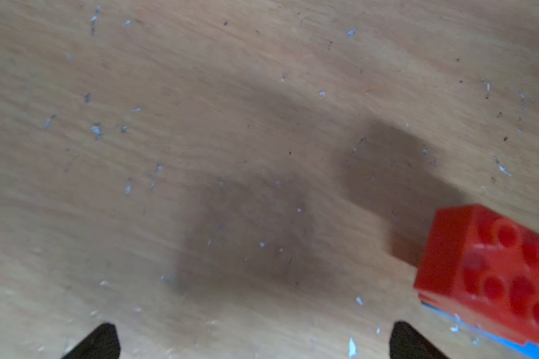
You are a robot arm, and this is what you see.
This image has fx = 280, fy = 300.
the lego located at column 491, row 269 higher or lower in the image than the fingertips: Higher
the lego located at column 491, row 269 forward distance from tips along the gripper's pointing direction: 1.3 cm
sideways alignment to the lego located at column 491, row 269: Right 8.8 cm
